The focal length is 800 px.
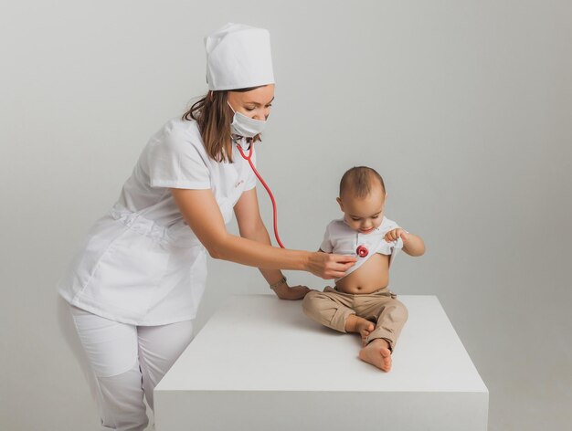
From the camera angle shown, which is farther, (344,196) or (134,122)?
(134,122)

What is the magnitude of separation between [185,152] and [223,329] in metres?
0.49

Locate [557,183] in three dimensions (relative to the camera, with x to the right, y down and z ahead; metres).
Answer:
(1.22, -0.14, 3.58)

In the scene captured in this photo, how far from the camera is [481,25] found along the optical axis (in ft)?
11.2

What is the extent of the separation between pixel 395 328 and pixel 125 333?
2.20 ft

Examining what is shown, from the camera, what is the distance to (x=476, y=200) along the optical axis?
3574 millimetres

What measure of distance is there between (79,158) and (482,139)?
72.2 inches

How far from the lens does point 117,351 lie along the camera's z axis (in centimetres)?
198

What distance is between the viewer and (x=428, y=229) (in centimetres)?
358

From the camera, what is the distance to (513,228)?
3592mm

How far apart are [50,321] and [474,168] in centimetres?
201

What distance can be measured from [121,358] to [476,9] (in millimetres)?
2241

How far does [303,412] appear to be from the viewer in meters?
1.65

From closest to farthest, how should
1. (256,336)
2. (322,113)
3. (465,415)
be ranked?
(465,415) < (256,336) < (322,113)

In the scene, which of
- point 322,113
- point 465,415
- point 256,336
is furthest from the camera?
point 322,113

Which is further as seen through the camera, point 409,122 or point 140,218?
point 409,122

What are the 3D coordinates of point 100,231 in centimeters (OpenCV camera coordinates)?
(-47, 4, 204)

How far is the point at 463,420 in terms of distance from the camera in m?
1.62

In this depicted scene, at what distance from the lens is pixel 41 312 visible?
357cm

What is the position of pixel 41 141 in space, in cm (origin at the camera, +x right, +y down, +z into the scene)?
(-114, -35, 370)

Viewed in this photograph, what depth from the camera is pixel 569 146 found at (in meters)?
3.56

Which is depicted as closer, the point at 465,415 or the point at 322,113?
the point at 465,415

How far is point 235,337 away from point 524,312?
1878 mm
